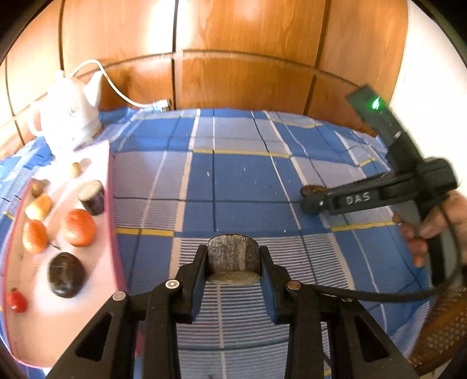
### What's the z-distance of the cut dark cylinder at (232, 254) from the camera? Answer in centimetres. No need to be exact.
10cm.

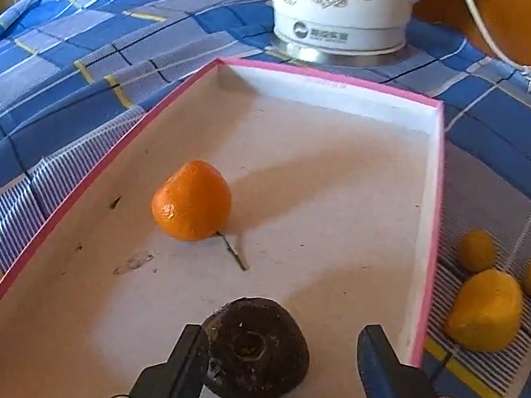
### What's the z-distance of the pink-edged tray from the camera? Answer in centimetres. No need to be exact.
24cm.

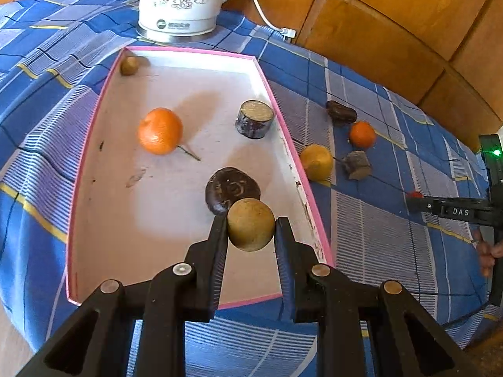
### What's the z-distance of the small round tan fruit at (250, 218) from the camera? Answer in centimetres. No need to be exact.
11cm.

